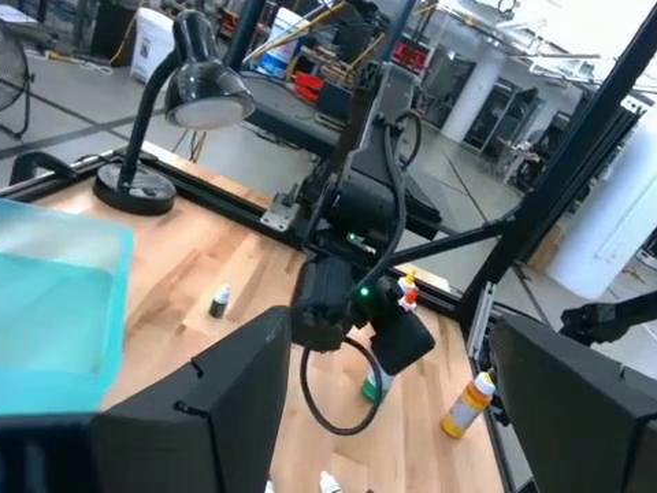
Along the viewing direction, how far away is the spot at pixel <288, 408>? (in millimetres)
Somewhere near 496 millimetres.
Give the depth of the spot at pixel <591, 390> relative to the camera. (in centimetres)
The camera is 6.6 centimetres from the spot at pixel <591, 390>.
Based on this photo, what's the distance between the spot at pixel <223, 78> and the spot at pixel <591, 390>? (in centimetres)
Around 66.7 centimetres, point to point.
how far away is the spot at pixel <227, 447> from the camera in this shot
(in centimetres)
Maybe 6.4 centimetres.
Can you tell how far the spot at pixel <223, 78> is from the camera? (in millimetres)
It's roughly 648 millimetres from the lens.
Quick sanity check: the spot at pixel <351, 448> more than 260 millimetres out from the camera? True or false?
True.
